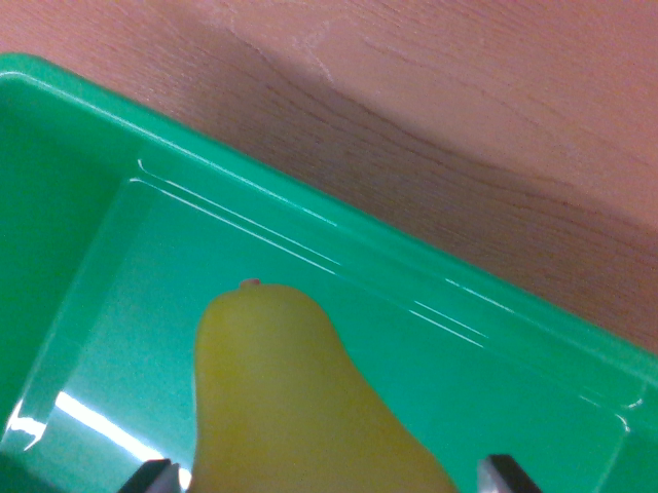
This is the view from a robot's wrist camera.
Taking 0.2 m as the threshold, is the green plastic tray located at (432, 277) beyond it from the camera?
Yes
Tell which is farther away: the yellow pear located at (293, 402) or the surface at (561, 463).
The surface at (561, 463)
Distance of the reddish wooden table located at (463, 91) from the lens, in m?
0.387 m
